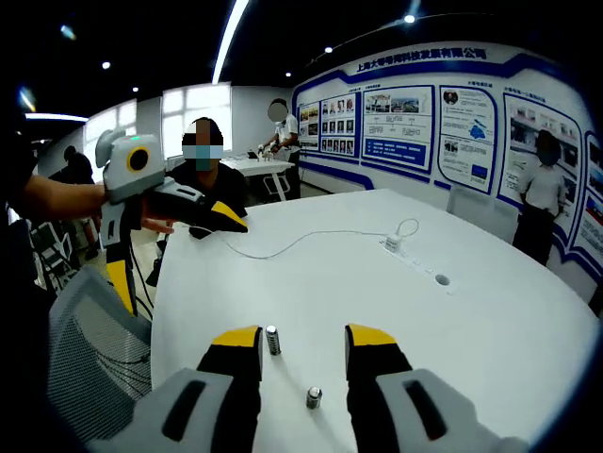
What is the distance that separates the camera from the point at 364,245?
52.9 centimetres

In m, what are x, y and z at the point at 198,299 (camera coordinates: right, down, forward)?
(-0.209, 0.130, 0.335)

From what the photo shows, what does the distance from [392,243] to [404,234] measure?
14.2 centimetres

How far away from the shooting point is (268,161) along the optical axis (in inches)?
99.96

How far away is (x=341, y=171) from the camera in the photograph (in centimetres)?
333.6

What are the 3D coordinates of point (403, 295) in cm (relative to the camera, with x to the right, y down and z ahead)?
(19.8, 12.5, 35.0)

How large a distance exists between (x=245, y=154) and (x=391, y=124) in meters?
3.28

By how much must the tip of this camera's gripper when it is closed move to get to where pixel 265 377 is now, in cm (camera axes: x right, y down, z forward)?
(-5.7, 12.9, 8.6)

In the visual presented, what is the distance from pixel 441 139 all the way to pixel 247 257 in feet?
7.29

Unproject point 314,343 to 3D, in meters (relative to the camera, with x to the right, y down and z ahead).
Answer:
(0.014, 0.165, 0.265)

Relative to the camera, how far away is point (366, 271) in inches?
16.86

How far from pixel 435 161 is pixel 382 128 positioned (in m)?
0.91

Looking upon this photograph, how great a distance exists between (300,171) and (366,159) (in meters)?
2.21

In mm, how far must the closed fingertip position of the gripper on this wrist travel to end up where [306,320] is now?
200

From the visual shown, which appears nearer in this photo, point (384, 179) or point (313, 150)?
point (384, 179)

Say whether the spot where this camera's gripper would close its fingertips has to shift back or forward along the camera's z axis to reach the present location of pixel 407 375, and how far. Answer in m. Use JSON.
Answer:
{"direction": "back", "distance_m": 0.077}

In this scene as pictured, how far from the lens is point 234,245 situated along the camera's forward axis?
20.73 inches

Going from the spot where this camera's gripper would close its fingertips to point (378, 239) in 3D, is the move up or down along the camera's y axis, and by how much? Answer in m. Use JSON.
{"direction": "up", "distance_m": 0.044}

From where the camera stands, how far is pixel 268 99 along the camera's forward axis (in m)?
3.94

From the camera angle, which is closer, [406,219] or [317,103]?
[406,219]

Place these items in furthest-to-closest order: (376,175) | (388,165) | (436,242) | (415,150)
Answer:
(376,175)
(388,165)
(415,150)
(436,242)

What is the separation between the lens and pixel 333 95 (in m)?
2.93

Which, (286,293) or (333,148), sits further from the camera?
(333,148)

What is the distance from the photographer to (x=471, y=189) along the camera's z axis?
56.86 inches

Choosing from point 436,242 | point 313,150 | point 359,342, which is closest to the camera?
point 359,342

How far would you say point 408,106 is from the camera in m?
1.79

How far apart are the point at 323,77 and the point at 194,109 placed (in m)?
2.87
